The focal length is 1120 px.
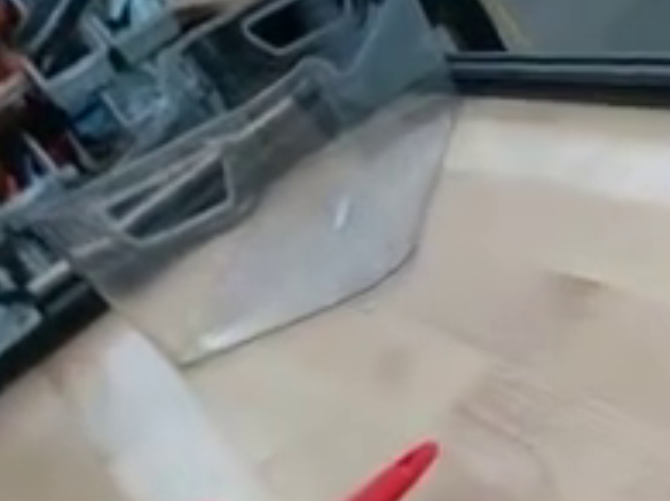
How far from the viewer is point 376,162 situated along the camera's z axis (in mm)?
673

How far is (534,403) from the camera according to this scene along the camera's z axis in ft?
1.24

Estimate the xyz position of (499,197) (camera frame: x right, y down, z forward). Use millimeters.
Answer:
(82, -25, 542)

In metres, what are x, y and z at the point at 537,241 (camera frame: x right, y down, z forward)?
(0.089, -0.003, 0.479)

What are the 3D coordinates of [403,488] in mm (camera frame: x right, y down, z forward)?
(22, 76, 347)

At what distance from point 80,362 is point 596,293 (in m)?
0.38

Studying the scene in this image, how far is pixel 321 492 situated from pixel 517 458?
0.09 m

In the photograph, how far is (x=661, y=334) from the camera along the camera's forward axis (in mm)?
366

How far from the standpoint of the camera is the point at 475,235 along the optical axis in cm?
52.3

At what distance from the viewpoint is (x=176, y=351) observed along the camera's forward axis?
592mm

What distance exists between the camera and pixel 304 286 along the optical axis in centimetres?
57.8

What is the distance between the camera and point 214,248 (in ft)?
2.26

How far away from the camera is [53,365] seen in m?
0.72

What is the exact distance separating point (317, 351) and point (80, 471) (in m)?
0.14

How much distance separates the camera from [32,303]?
760 mm
